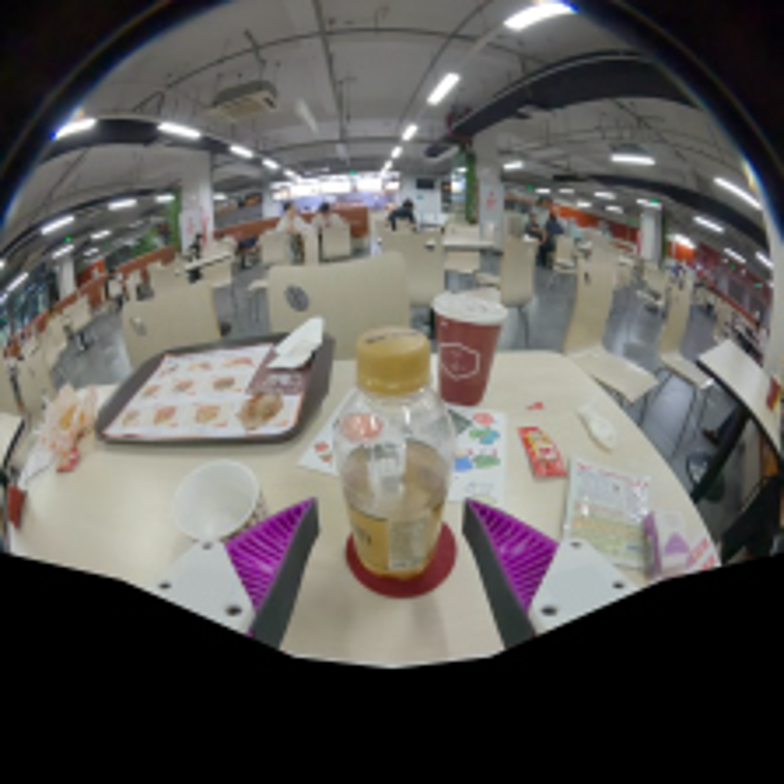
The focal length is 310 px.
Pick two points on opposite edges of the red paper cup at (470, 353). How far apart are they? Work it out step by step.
Physical size ≈ 12.8 cm
Endpoints: (470, 299), (470, 404)
Size in pixels = 404 - 299 = 105 px
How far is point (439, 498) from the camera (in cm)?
13.7
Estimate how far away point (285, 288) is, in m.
0.651
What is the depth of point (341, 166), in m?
5.850
